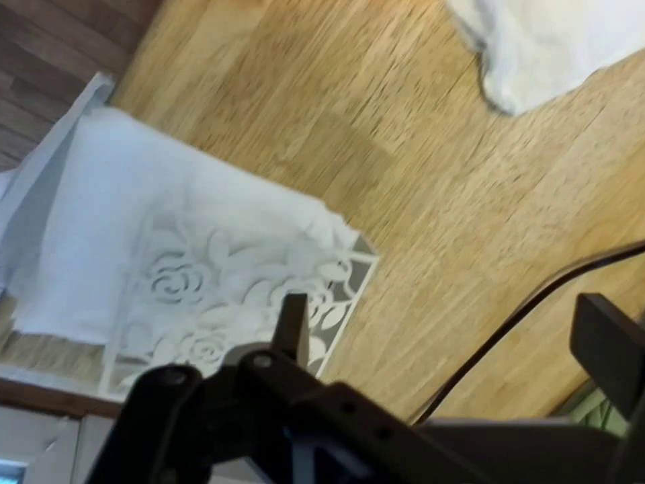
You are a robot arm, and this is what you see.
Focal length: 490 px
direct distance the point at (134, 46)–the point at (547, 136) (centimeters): 94.6
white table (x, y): White table not found
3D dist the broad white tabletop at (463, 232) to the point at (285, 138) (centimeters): Broad white tabletop not found
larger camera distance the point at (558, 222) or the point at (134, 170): point at (558, 222)
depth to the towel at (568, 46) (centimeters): 34.0
